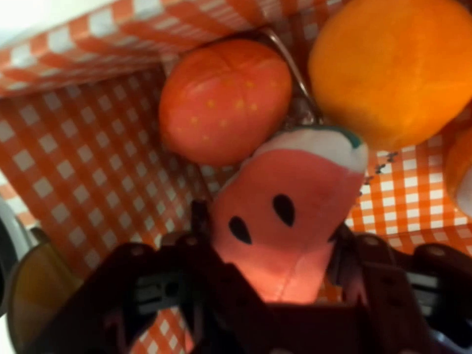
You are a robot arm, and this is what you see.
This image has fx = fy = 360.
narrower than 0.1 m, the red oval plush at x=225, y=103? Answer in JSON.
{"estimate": true}

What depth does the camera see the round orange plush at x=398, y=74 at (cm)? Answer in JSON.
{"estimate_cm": 11.6}

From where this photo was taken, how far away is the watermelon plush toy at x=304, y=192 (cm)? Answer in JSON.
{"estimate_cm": 12.3}

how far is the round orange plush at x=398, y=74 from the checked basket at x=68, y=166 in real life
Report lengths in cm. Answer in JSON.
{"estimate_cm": 11.2}

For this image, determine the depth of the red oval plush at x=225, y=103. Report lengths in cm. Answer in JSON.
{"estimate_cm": 12.3}

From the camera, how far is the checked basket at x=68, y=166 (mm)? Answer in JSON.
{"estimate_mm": 123}

